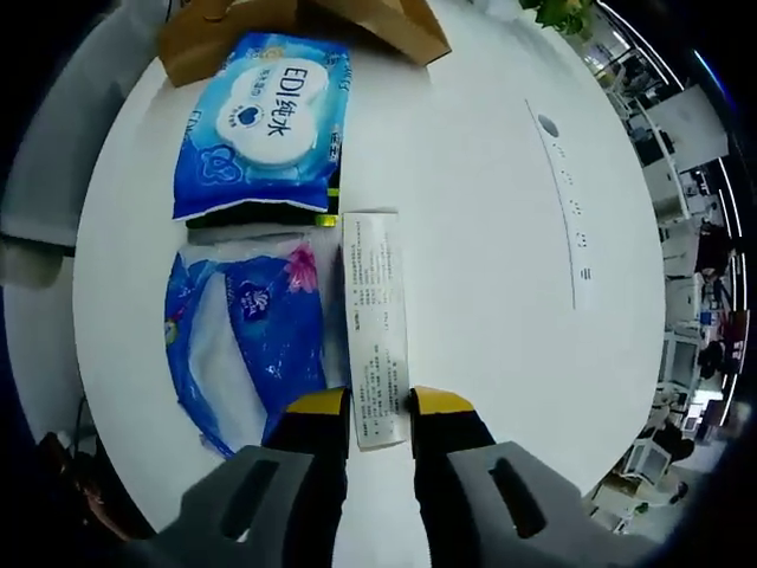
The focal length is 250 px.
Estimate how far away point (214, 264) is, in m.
0.108
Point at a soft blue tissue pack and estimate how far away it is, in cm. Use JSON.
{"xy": [243, 343], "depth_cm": 9.8}
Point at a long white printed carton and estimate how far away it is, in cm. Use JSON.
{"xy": [376, 320], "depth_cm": 11.1}
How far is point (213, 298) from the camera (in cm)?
10.3
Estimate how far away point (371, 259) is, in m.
0.113
